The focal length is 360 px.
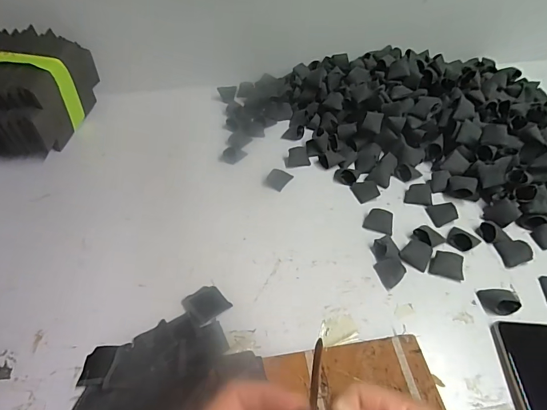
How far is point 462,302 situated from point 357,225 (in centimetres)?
18.6

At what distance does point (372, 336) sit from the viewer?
45.7 centimetres

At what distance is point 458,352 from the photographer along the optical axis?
0.449m

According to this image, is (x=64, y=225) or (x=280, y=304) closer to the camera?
(x=280, y=304)

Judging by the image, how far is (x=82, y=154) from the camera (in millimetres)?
729

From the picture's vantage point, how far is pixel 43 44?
70.8 centimetres

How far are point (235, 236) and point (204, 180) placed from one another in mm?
142

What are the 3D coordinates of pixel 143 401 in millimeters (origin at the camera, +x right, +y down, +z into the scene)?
(-144, 217, 402)

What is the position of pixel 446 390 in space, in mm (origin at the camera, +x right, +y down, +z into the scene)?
(201, 216, 421)

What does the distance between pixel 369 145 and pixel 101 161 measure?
0.525m

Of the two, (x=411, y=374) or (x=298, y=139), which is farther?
(x=298, y=139)

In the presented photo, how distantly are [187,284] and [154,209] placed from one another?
6.54 inches

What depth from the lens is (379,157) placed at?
27.41 inches

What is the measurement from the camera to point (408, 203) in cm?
62.3

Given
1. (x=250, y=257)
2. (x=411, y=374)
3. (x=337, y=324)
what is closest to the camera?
(x=411, y=374)

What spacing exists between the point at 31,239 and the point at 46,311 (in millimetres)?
149

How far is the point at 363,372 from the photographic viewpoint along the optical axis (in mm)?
420

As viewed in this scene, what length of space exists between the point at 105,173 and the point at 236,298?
0.378m

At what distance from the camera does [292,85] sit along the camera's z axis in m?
0.833

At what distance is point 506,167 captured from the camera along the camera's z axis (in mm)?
627

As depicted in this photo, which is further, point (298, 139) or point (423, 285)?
point (298, 139)

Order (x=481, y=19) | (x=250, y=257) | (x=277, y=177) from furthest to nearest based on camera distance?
(x=481, y=19)
(x=277, y=177)
(x=250, y=257)

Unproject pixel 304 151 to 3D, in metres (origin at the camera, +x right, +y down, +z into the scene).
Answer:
(0.060, -0.105, 0.706)
